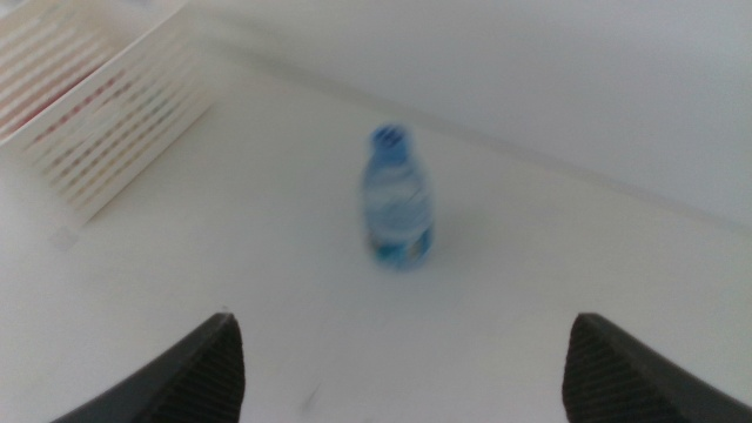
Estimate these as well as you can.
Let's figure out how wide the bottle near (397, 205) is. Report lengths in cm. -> 5.9 cm
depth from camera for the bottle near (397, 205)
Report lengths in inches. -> 18.1 in
